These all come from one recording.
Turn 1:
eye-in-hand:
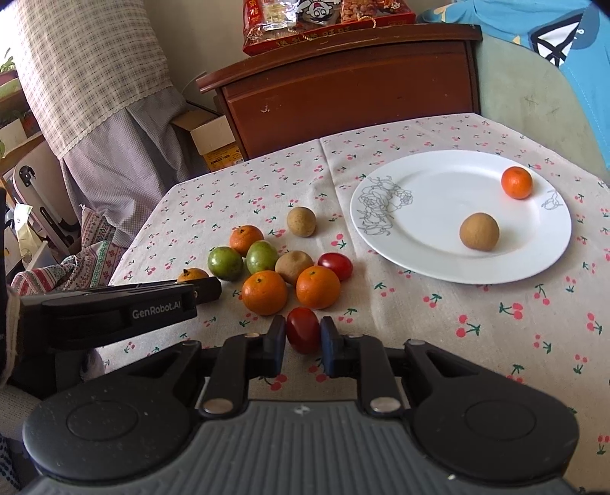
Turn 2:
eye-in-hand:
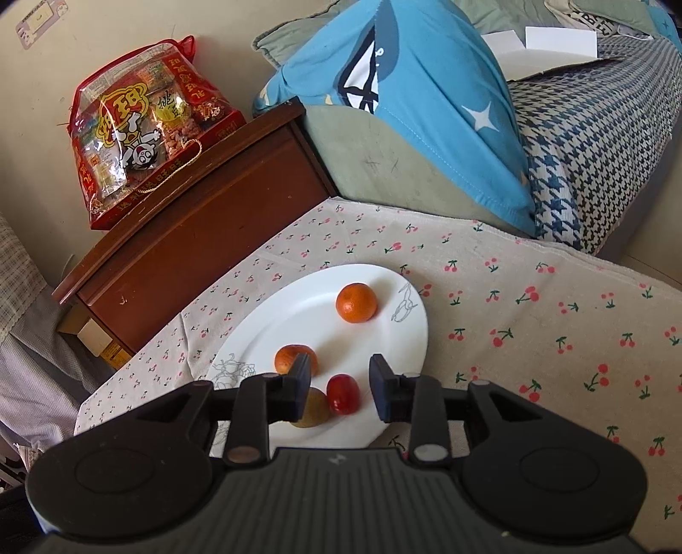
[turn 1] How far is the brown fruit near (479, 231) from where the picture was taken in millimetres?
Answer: 166 millimeters
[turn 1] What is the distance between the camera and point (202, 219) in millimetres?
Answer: 351 millimeters
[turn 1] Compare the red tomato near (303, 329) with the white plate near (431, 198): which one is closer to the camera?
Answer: the red tomato
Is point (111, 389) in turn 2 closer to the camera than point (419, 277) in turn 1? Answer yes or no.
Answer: no
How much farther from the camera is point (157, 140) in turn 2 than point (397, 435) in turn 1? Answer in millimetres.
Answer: 462 millimeters
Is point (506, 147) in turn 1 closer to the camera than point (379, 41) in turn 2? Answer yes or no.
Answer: no
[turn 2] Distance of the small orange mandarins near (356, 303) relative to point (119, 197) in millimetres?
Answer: 580 millimeters
